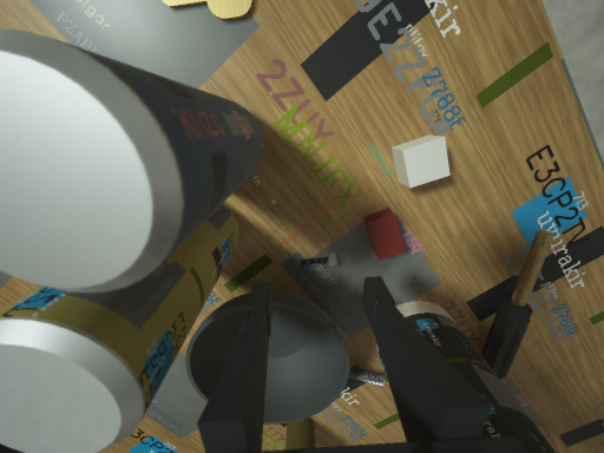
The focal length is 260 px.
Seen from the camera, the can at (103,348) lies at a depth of 0.070 m.
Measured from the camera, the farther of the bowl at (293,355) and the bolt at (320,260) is the bowl.
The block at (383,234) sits 0.184 m from the camera.
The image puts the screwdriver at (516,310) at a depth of 0.203 m.
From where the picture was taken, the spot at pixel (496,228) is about 0.197 m away.
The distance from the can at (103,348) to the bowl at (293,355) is 0.191 m.
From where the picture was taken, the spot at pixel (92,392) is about 0.070 m away.
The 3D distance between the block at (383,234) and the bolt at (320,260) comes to 0.050 m.
